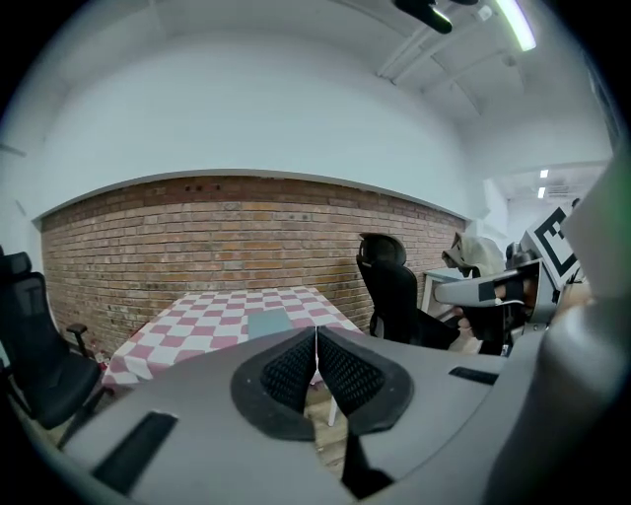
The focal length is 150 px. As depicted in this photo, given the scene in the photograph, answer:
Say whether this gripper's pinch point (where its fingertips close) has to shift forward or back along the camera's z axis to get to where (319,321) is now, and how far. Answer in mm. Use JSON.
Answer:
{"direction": "forward", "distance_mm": 428}

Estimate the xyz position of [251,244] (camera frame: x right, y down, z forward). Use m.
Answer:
(-0.366, -0.059, 0.838)

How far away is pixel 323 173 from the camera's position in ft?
2.637

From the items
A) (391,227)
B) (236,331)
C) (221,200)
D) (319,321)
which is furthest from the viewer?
(391,227)

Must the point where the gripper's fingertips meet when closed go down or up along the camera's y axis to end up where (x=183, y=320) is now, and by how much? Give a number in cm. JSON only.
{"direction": "down", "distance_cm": 20.9}

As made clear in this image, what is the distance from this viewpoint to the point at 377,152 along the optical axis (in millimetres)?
909

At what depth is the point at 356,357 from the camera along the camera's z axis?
0.063 metres

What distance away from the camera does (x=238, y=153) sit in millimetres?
647

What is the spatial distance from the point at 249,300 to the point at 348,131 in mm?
1206

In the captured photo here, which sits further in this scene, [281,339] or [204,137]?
[204,137]

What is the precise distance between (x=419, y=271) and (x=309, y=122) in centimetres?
161.5

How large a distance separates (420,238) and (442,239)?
19.58 inches

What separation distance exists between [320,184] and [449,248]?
6.088ft

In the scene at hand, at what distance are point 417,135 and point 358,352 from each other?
1.833m

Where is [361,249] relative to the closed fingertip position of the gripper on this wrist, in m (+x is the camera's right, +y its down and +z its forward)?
(0.248, -0.081, 0.675)

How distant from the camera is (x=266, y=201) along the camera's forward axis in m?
0.842

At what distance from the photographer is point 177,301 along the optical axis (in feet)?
1.943

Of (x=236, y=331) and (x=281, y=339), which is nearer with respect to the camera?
(x=281, y=339)

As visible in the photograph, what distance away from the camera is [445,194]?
48.45 inches

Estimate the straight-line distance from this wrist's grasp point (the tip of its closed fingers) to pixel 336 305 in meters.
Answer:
1.006

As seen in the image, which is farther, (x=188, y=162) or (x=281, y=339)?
(x=188, y=162)

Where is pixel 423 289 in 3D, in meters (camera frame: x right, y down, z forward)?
(1.210, 0.393, 1.412)

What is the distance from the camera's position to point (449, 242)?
1537 millimetres

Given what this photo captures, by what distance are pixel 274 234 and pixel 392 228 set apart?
37.72 inches

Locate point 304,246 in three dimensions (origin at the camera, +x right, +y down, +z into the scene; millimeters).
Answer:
(-64, -51, 940)

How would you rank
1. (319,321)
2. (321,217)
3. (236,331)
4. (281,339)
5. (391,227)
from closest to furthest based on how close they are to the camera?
(281,339), (236,331), (319,321), (321,217), (391,227)

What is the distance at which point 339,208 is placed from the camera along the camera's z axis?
0.996m
